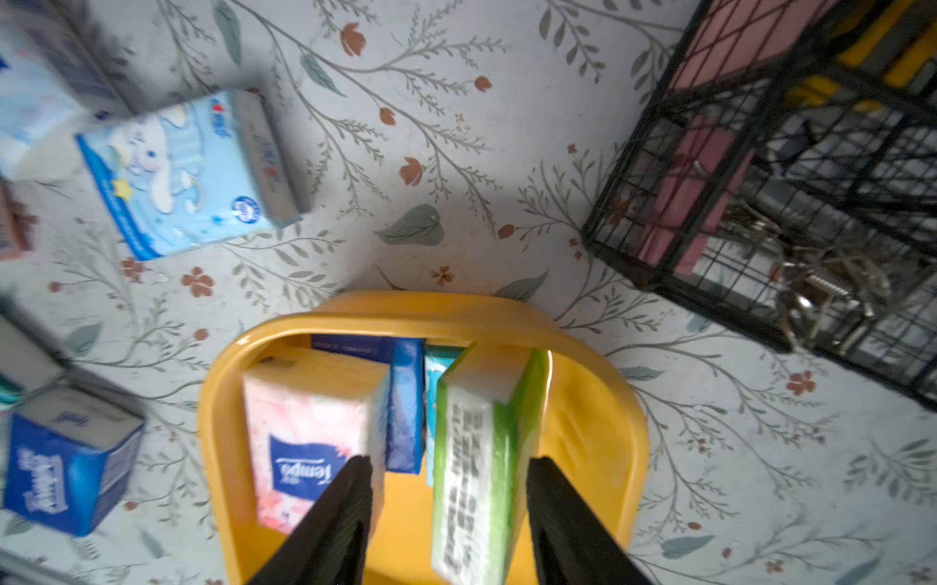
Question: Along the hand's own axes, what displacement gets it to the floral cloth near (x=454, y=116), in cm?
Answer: left: 0.1 cm / up: 8.5 cm / forward: 10.7 cm

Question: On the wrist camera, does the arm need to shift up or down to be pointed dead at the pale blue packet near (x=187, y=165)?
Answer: up

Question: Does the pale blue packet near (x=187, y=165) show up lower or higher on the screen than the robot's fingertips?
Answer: higher

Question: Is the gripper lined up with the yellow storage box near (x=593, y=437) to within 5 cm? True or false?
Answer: false

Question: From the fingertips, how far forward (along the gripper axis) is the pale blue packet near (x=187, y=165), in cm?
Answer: 8.1 cm

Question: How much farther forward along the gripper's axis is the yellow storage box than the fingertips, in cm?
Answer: 4.1 cm

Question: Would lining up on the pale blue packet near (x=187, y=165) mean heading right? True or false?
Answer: false

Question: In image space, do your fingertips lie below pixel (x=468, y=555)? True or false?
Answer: false

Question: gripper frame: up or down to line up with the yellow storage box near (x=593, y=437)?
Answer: down

